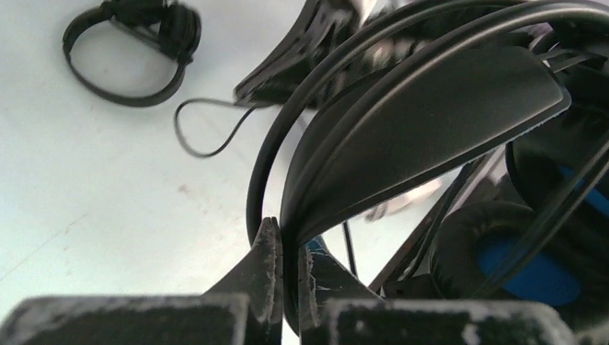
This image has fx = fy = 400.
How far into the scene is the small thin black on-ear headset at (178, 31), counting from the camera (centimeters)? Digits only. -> 51.5
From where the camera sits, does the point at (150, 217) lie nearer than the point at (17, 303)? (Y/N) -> N.
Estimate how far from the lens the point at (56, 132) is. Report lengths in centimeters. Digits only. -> 46.8
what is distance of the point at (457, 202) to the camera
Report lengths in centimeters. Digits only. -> 66.5
